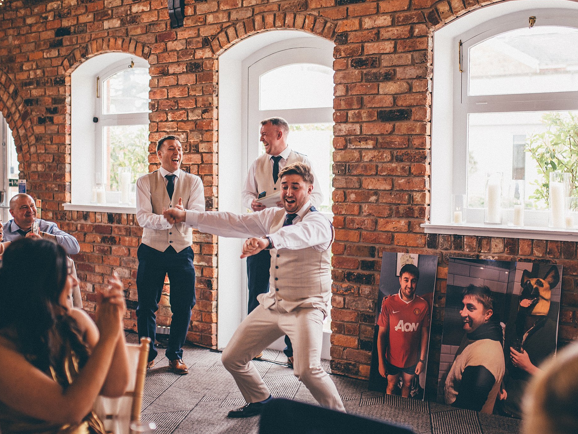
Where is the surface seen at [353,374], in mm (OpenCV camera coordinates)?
(436, 1062, 3937)

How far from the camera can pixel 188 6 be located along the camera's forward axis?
456 centimetres

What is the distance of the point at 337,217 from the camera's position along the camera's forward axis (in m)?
3.99

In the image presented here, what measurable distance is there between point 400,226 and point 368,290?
482mm

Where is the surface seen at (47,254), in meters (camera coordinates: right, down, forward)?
(-0.70, 0.11, 1.68)

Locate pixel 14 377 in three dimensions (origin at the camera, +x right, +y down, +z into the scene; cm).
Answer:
(-73, 43, 154)

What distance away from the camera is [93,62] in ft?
17.3

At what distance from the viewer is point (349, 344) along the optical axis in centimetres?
395

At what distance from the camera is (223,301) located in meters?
4.69

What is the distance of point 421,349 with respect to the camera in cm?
362

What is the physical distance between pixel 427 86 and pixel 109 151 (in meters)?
3.21

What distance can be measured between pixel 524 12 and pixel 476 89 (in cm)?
53

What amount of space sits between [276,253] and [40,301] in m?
1.55

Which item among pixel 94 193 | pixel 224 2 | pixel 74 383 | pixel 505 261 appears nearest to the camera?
pixel 74 383

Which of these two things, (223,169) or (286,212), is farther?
(223,169)

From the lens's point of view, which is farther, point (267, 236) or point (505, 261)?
point (505, 261)

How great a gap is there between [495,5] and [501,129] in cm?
77

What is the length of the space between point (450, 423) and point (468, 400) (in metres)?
0.25

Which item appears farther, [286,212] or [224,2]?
[224,2]

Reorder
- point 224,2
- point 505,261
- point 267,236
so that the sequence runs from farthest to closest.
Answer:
1. point 224,2
2. point 505,261
3. point 267,236

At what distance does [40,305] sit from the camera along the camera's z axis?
5.40 ft

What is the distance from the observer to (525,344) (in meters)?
3.28

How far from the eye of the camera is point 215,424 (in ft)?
10.5
